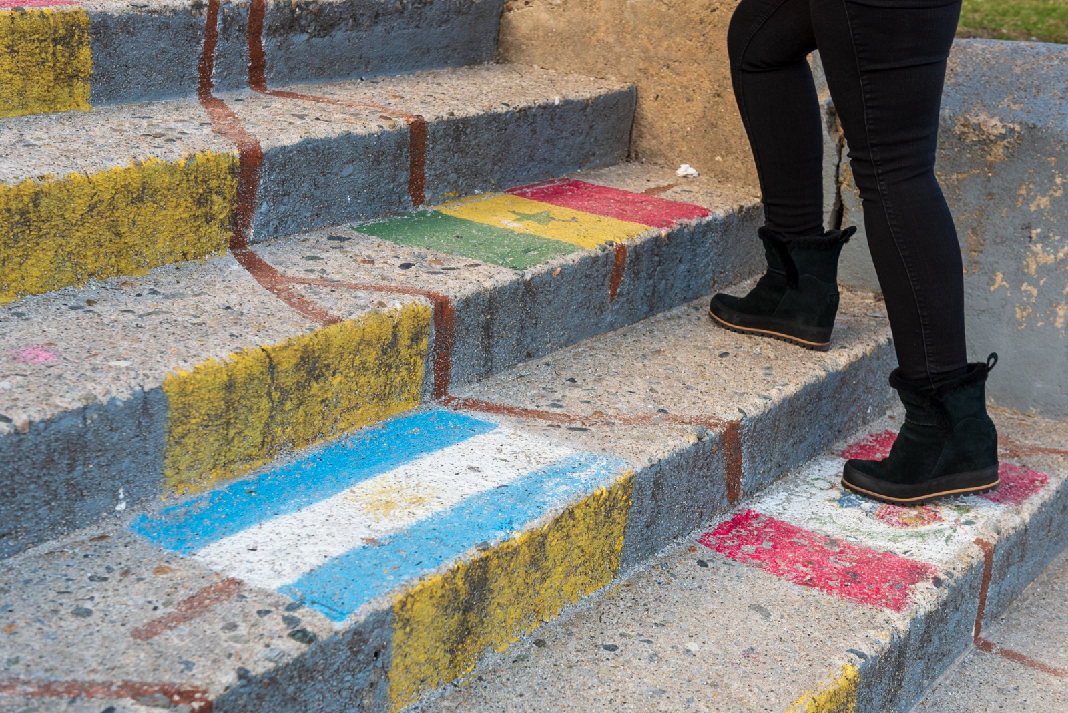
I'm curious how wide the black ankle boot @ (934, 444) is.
The span of the black ankle boot @ (934, 444) from edge to edge is 9.2in.

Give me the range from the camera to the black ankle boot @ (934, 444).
The black ankle boot @ (934, 444) is at a depth of 95.9in.

